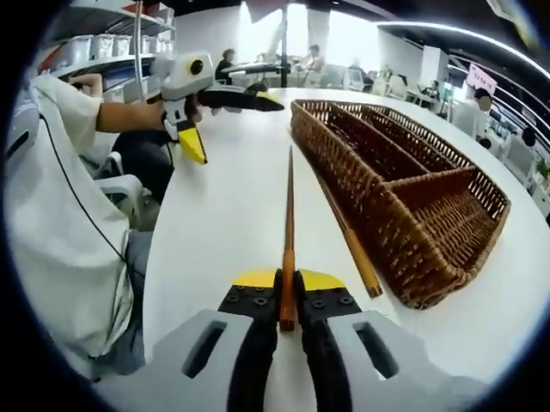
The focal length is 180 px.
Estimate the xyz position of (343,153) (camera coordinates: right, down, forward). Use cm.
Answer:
(5.6, -3.8, 16.6)

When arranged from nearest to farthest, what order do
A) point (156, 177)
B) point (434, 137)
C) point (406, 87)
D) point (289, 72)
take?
point (434, 137), point (156, 177), point (289, 72), point (406, 87)

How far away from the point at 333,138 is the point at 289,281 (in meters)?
0.143

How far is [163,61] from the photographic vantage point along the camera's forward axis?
0.512 feet

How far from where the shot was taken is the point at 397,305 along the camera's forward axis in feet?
0.321

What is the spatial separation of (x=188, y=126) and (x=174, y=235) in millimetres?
121

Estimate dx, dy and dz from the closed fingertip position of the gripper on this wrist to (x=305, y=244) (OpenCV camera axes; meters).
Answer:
(0.006, -0.013, 0.017)

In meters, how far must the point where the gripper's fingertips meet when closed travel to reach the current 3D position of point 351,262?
0.042

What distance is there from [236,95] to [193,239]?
0.206 metres

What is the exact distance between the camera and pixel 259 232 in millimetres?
154

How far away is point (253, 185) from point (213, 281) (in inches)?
4.49

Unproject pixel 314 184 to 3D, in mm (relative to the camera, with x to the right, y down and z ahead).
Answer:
(34, -9, 207)

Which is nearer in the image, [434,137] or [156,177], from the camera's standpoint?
[434,137]

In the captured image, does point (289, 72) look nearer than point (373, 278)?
No

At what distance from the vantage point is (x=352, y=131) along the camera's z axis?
269 millimetres

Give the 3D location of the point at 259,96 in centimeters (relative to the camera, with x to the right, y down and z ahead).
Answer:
(-3.7, -13.7, 23.4)

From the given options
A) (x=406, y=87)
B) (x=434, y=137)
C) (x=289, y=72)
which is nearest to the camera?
(x=434, y=137)

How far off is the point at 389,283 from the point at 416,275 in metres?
0.029

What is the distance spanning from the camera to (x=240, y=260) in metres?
0.132

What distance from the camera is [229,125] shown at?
1.150 ft

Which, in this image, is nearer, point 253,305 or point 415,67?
point 253,305

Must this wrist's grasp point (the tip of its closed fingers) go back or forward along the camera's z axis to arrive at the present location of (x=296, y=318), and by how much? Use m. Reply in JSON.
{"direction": "back", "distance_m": 0.029}

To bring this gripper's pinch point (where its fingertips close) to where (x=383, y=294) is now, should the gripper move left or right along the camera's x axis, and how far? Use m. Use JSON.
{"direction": "right", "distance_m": 0.063}

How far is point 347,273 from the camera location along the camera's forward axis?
12.4 centimetres

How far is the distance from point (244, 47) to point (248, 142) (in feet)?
11.115

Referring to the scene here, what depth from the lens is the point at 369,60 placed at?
9.099 ft

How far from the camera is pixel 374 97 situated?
73.3cm
